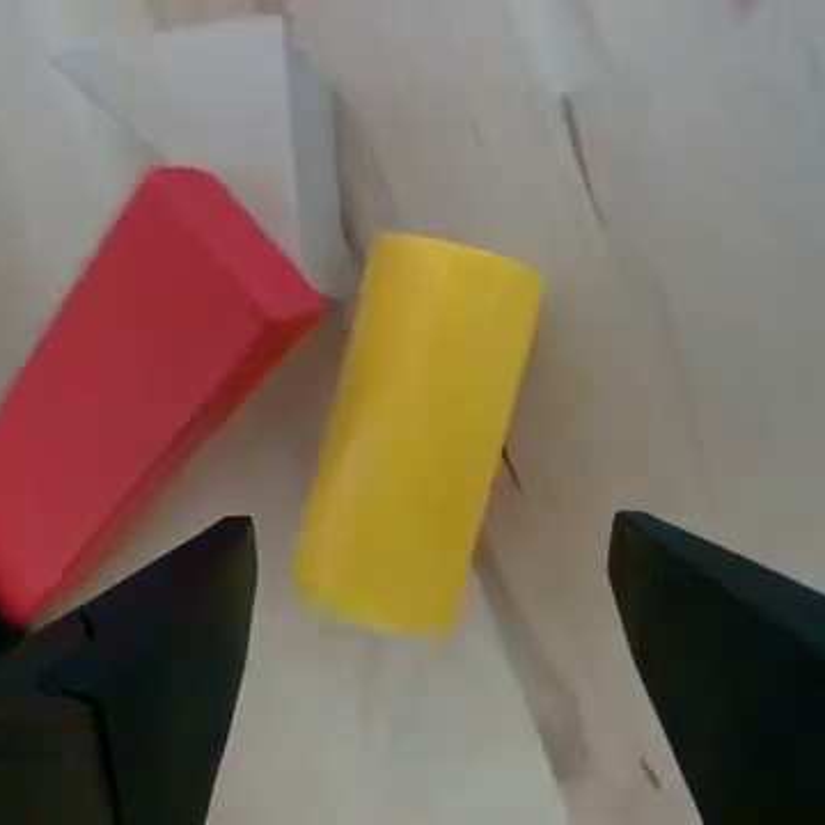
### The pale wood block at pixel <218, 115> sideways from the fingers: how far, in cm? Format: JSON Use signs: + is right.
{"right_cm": -3.2}

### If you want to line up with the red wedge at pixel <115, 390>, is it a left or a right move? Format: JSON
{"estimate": "left"}

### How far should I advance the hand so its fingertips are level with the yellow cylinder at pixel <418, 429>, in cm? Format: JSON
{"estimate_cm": 0.8}

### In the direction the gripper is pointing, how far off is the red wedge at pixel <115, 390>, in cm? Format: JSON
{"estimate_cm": 1.2}

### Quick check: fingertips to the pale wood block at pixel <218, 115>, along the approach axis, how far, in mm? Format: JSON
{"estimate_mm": 25}

